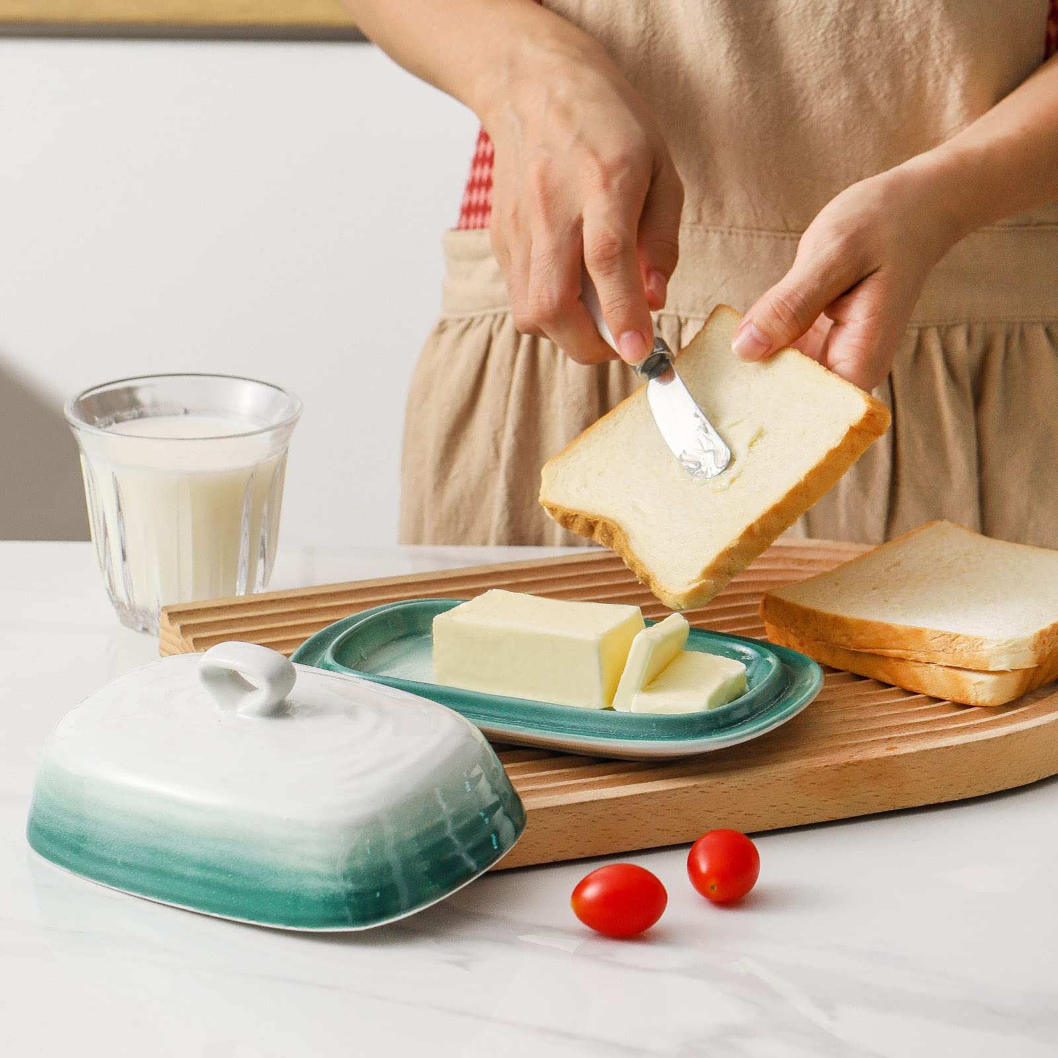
Can you measure the butter dish lid at pixel (272, 791) to the surface at (1011, 498)? distance from the butter dish lid at pixel (272, 791) to the surface at (1011, 498) is roughly 51.7 centimetres
Can you measure the teal butter dish at pixel (569, 726) to the glass of milk at pixel (182, 485)? distance from the teal butter dish at pixel (569, 726) to the glass of milk at pixel (182, 485) is roughly 22.9 centimetres
Can you measure the surface at (961, 447) to the surface at (229, 551)? distance from the surface at (961, 447) to the surface at (229, 551) is roughly 36.1 centimetres
What depth would a depth sensor at the camera report for the butter dish lid at pixel (272, 791)? Measured from the camera, the butter dish lid at pixel (272, 791) is 58.2 centimetres away.
Distance from camera: which is greater, the teal butter dish at pixel (569, 726) or the surface at (1011, 498)? Comparing how far the teal butter dish at pixel (569, 726) and the surface at (1011, 498) are from the camera, the farther is the surface at (1011, 498).
